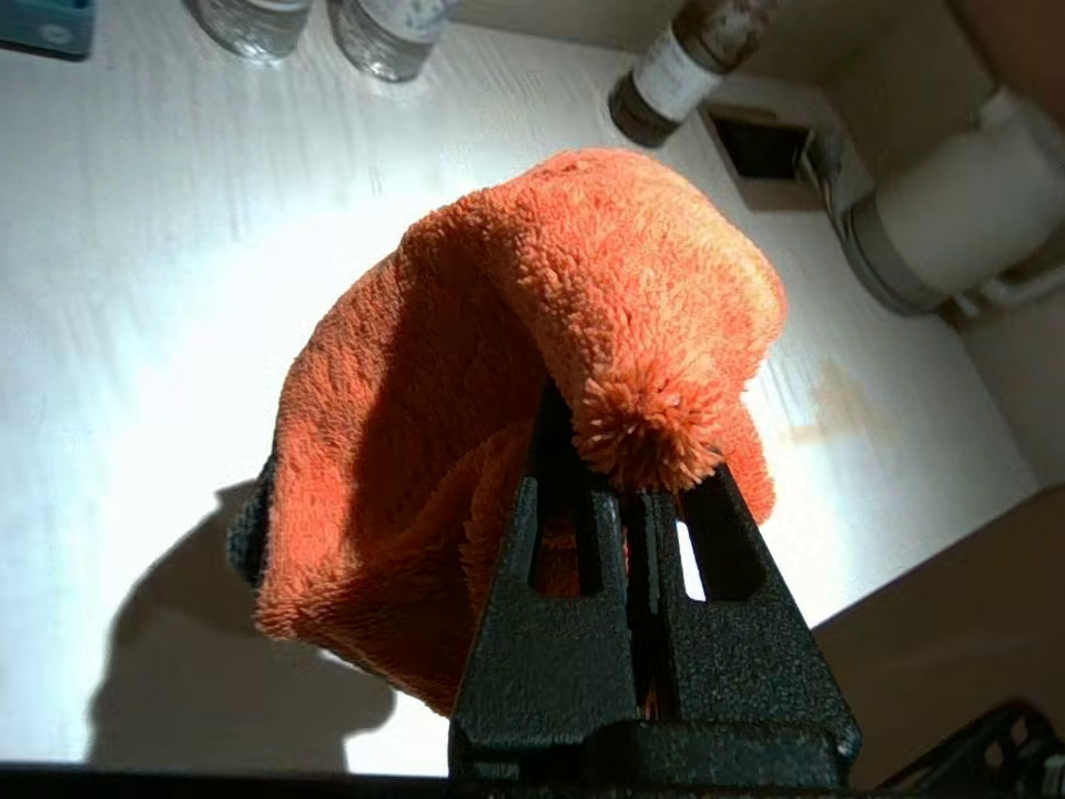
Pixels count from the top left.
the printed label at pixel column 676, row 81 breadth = 5.7 centimeters.
